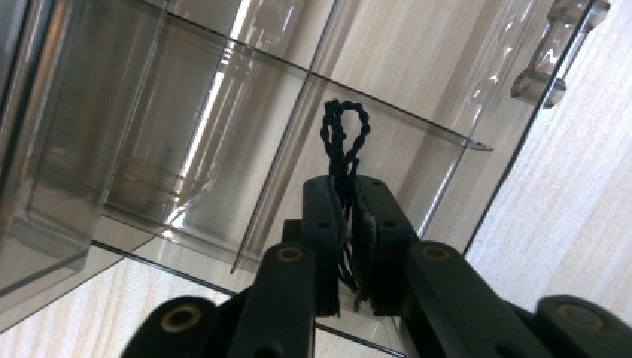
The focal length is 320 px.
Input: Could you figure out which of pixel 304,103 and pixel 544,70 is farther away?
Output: pixel 304,103
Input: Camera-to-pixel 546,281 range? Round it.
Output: 5 inches
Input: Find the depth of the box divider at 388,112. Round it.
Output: 5 inches
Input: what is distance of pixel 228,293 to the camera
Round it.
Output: 5 inches
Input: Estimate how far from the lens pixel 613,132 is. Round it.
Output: 5 inches
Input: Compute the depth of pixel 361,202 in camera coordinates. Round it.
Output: 4 inches
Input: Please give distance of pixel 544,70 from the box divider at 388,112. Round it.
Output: 2 inches
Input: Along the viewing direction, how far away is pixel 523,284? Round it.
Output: 5 inches
